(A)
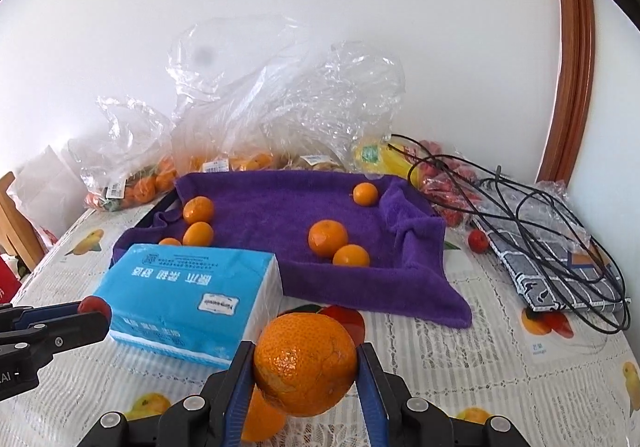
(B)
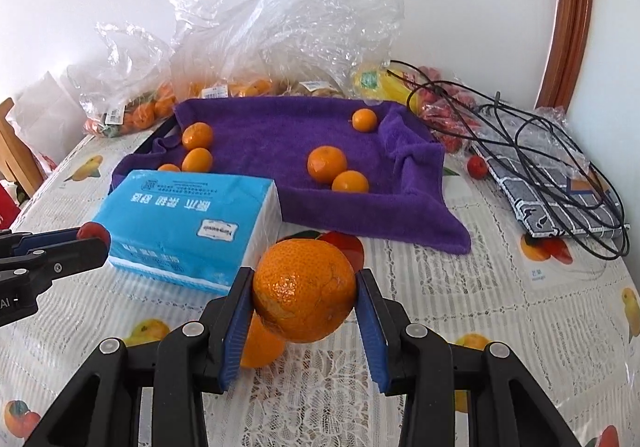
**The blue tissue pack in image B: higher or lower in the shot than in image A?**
higher

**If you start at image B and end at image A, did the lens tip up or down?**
up

